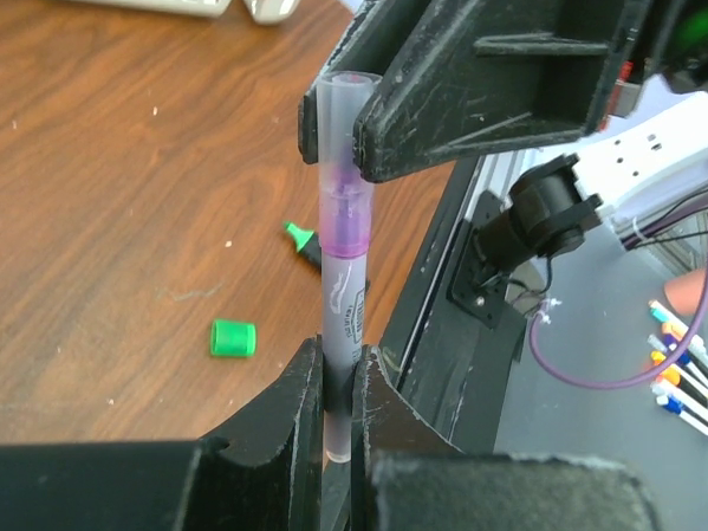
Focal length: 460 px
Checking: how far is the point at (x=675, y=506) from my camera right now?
Around 53.2 cm

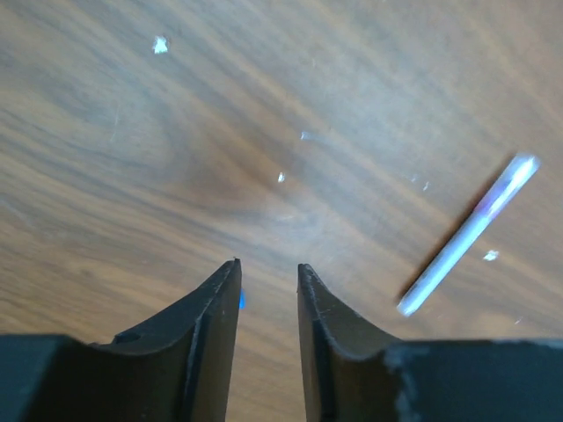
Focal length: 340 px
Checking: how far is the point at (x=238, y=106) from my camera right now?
Around 17.6 cm

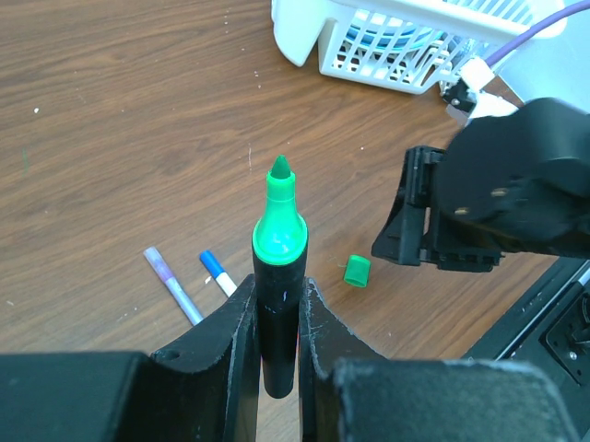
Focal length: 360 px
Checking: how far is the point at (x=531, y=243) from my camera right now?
Around 22.6 cm

